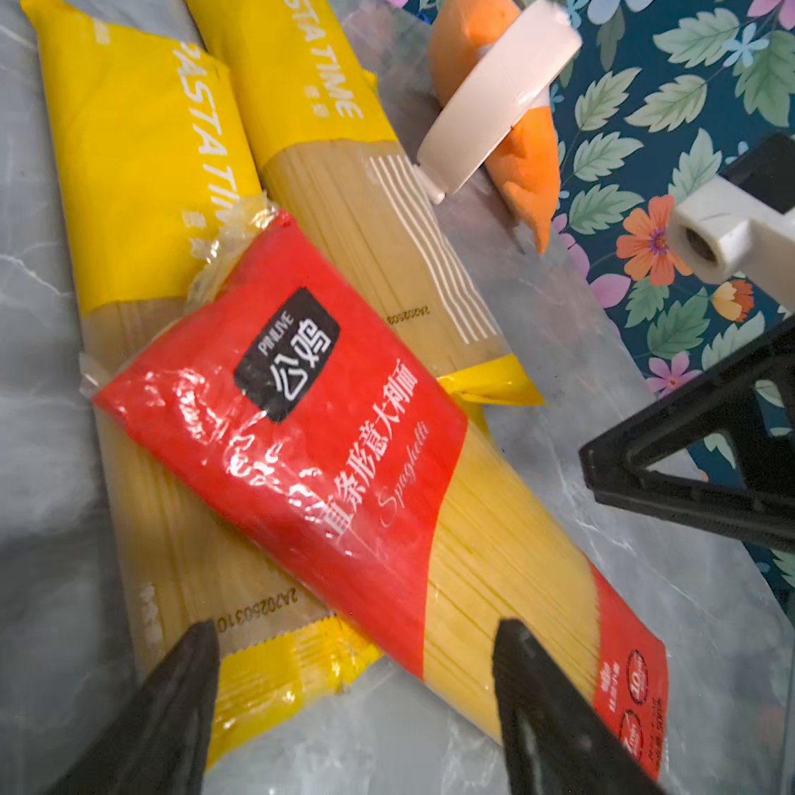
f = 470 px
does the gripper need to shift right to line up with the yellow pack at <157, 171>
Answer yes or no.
no
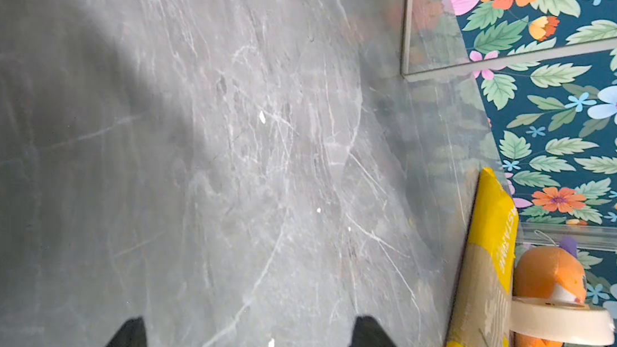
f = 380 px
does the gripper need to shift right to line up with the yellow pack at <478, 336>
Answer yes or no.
yes
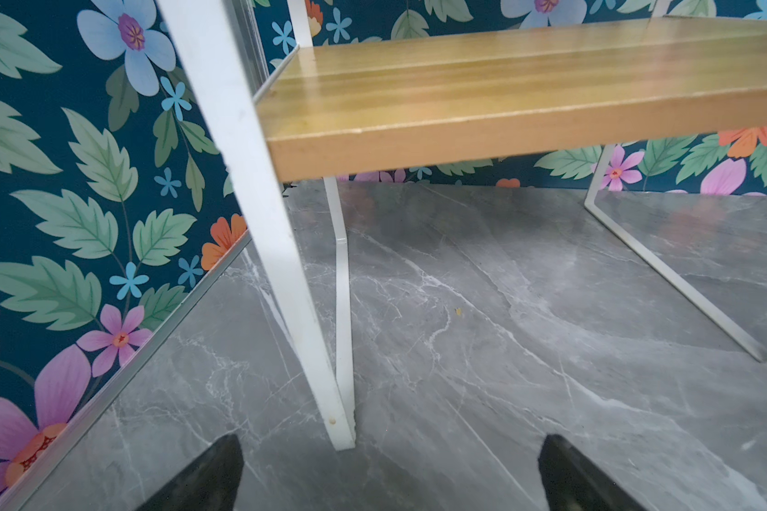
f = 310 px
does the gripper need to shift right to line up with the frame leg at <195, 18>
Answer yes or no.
no
